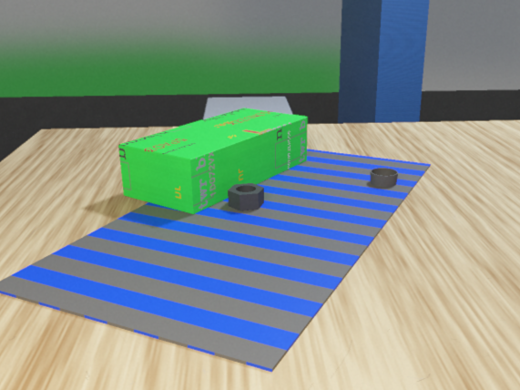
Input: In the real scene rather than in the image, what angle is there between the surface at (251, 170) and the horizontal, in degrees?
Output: 90
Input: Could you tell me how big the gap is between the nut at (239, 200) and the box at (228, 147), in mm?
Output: 8
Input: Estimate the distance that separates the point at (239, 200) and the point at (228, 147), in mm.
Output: 59
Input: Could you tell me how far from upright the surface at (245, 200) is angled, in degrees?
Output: 0
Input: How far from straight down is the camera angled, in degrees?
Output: 70
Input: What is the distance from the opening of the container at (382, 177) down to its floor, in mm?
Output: 10
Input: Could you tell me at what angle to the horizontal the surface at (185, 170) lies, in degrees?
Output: 90
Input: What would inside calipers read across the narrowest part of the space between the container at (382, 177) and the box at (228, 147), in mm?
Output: 100
